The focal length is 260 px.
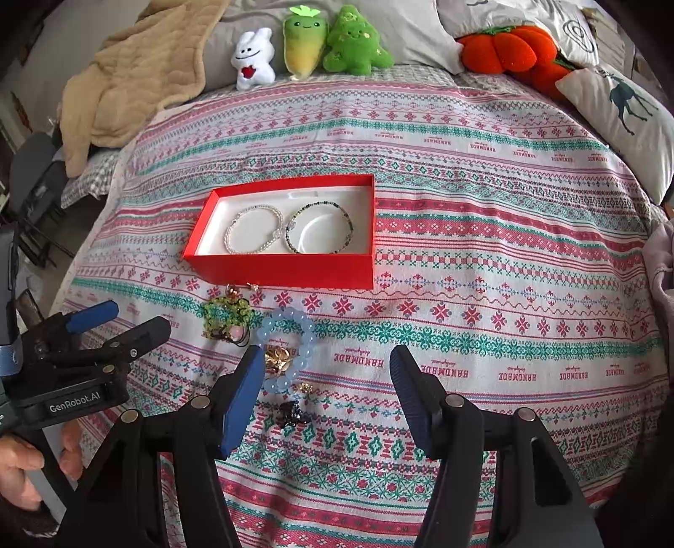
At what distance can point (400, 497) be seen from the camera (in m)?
0.14

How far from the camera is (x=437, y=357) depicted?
0.637ft

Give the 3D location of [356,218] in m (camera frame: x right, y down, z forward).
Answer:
(0.024, -0.061, 0.230)

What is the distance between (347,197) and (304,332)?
0.437 feet

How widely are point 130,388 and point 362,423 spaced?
0.26 m

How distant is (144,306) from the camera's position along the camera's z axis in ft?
0.85

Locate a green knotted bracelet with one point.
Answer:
(227, 314)

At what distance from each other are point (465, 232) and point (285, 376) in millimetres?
226

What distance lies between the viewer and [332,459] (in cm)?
16.3

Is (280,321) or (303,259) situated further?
(280,321)

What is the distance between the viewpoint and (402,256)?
24.6 cm

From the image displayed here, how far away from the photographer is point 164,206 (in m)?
0.35

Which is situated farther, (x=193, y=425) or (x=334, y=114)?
(x=334, y=114)

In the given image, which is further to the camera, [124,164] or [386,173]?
[124,164]

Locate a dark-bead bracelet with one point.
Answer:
[319, 227]

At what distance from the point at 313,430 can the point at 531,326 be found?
0.712 ft

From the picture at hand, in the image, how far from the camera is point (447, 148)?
30.7 cm

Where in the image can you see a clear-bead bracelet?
(253, 229)

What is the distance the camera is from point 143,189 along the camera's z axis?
40.3 centimetres

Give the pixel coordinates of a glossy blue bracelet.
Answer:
(291, 337)

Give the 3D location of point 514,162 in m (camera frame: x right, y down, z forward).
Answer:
(0.270, -0.177, 0.275)

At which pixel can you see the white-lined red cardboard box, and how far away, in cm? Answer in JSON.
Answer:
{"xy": [286, 269], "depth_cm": 22.2}
